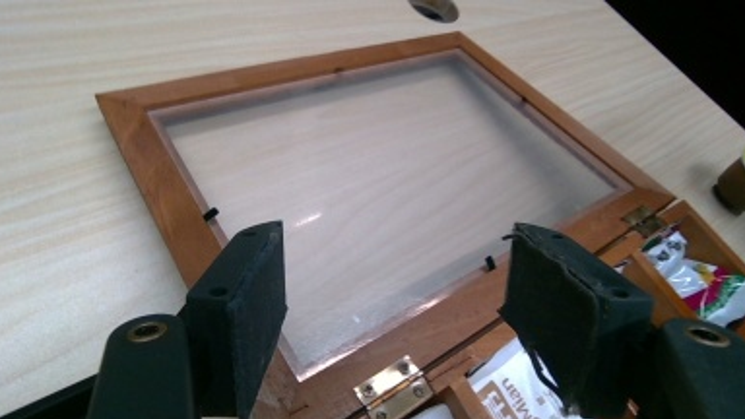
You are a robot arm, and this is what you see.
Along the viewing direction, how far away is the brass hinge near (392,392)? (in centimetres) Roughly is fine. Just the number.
14
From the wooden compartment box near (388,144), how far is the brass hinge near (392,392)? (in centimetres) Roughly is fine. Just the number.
17
